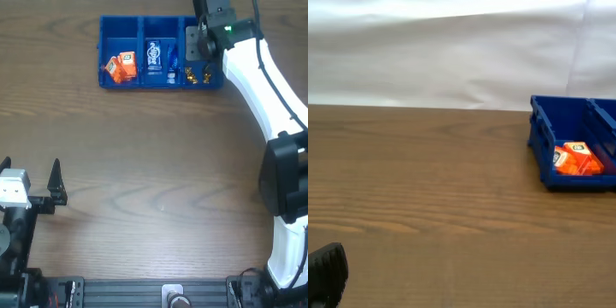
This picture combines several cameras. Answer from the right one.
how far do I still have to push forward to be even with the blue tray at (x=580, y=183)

251 mm.

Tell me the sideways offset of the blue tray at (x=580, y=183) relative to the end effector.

Right 117 mm.

